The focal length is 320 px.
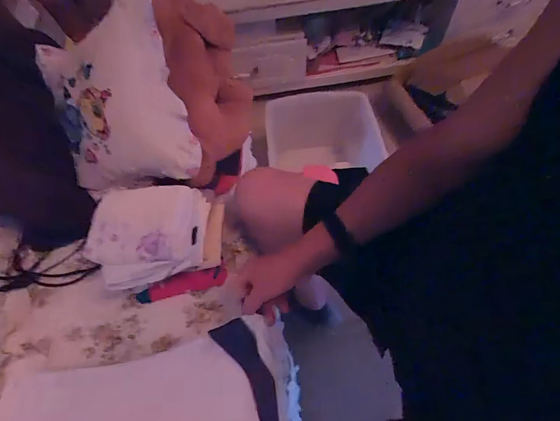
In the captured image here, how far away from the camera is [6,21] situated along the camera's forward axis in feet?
2.311

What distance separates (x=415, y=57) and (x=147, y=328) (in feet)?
5.323

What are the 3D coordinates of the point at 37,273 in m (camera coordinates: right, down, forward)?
(-0.536, 0.139, 0.696)

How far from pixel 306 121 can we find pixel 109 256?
2.956 ft

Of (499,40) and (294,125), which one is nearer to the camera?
(294,125)

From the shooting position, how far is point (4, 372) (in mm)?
578

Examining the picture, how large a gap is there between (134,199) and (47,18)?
82.5 cm

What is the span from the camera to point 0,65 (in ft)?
2.271

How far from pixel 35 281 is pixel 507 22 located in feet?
6.728

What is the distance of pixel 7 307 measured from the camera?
63.4cm

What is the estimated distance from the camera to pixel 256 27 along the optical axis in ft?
4.275

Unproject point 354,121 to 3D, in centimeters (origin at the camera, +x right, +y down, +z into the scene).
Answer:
(29.8, -35.6, 126.1)

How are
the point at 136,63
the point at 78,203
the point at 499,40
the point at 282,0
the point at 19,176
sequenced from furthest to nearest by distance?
1. the point at 499,40
2. the point at 282,0
3. the point at 78,203
4. the point at 19,176
5. the point at 136,63

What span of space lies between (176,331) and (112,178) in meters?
0.359

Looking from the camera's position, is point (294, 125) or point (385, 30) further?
point (385, 30)

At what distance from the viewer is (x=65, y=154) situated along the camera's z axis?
31.39 inches

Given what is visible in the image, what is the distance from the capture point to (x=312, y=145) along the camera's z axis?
4.401 ft

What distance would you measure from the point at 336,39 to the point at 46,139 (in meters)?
1.281

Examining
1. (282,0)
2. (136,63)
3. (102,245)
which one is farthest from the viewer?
(282,0)

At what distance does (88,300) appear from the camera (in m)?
0.672

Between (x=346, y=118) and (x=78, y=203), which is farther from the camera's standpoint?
(x=346, y=118)

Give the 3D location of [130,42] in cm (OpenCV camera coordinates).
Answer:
(-31.2, -34.9, 65.7)

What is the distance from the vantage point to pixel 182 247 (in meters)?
0.561
